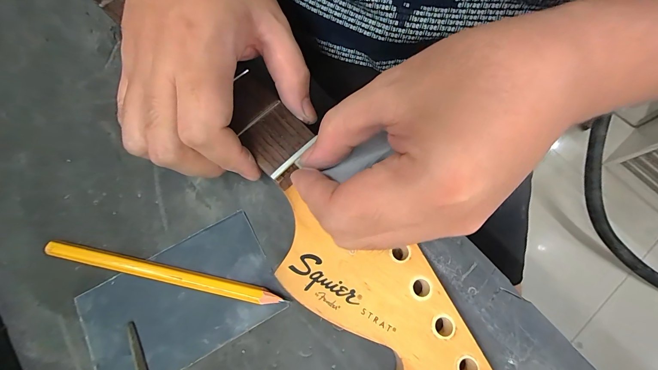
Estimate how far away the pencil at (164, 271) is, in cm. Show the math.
Edge pixels: (45, 245), (284, 300)
Physical size across the line of sight ≈ 15.6 cm
Size in the image = √((284 − 45)² + (300 − 245)²) = 245 px
Focal length ≈ 290 px
Distance from the camera = focal length × physical size / size in the image = 290 × 15.6 / 245 = 18.5 cm
